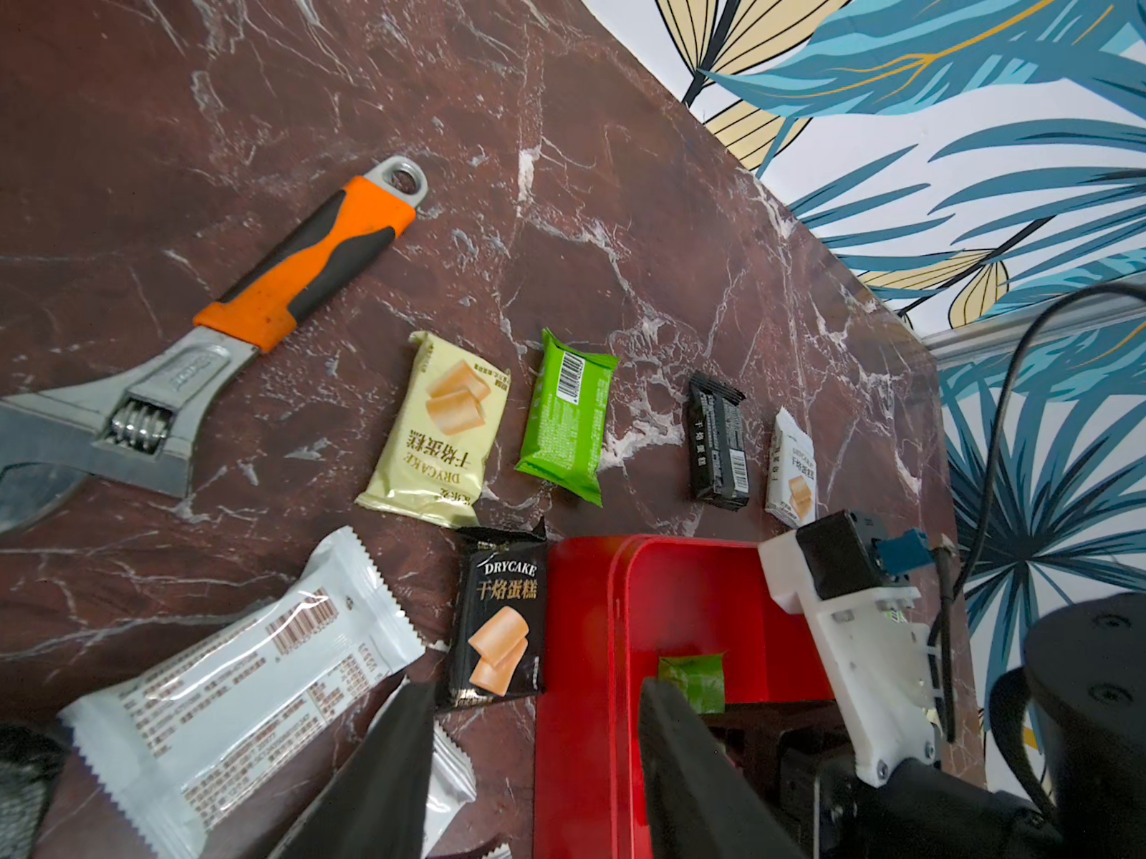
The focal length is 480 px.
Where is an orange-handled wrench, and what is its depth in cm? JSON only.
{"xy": [367, 212], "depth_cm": 21.0}
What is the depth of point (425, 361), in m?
0.211
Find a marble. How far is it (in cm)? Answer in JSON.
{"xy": [89, 150], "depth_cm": 17.0}
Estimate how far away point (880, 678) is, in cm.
19.4
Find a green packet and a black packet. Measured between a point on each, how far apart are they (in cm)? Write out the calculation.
Green packet: pixel (562, 445), depth: about 24.7 cm
Black packet: pixel (720, 481), depth: about 31.1 cm
Offset in the image plane: about 10.8 cm
Depth offset = 31.1 - 24.7 = 6.4 cm
Total distance = sqrt(offset in the image plane^2 + depth offset^2) = sqrt(10.8^2 + 6.4^2) = 12.6 cm
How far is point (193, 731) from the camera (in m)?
0.145
